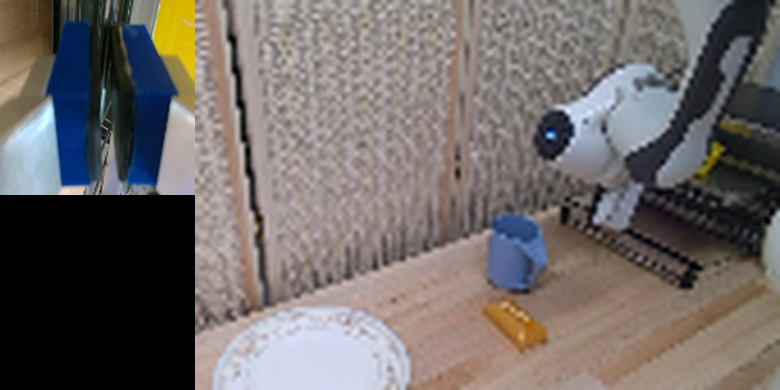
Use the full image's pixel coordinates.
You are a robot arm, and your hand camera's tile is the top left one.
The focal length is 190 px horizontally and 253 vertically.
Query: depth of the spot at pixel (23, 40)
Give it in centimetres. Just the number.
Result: 18.9
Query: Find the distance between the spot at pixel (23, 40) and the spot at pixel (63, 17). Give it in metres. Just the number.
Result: 0.060
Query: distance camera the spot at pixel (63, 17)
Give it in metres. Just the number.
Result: 0.230
